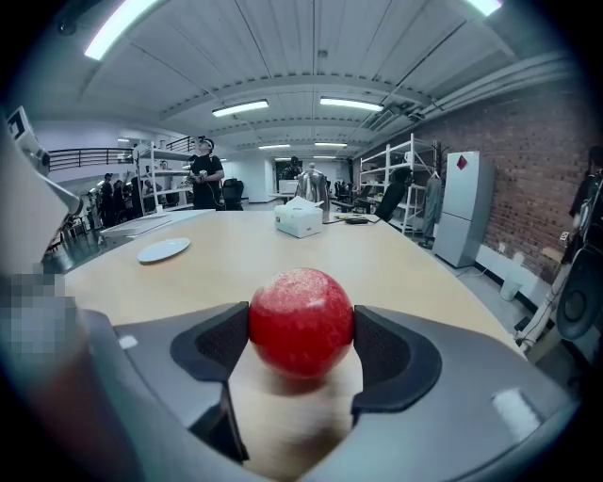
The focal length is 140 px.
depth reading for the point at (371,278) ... 0.2 m
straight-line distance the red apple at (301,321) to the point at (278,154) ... 5.6 m
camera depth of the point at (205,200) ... 1.7 m
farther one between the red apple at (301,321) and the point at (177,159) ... The point at (177,159)
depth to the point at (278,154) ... 4.8 m
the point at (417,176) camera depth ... 2.5 m
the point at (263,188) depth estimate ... 5.2 m
